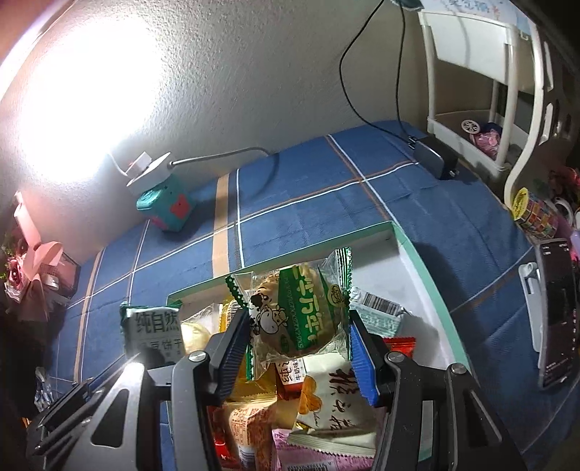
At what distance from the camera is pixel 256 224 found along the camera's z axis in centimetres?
31.6

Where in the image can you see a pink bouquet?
(33, 268)

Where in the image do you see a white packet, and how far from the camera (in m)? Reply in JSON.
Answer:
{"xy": [334, 402], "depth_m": 0.121}

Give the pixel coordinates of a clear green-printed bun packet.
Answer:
(295, 319)

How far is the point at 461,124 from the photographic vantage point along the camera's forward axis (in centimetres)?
36.6

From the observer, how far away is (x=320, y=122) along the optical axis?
1.274 ft

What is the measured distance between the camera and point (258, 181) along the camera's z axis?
37.9 centimetres

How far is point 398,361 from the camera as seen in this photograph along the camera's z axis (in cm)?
7.3

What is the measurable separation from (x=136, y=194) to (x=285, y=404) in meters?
0.41

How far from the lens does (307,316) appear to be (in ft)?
0.36

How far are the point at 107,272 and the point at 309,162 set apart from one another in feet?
1.67

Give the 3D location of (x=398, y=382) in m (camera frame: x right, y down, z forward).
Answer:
(0.037, 0.044, 0.062)

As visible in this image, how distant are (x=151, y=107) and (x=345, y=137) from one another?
37.8 cm

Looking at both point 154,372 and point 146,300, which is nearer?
point 154,372

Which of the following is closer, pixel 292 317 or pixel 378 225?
pixel 292 317

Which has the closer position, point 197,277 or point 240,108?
point 197,277

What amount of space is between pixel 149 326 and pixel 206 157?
0.961 feet

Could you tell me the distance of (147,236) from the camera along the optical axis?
1.314ft

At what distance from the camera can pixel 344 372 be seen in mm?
126

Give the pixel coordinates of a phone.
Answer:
[555, 308]

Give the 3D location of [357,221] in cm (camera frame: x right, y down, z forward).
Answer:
(8.2, -4.2, 27.4)
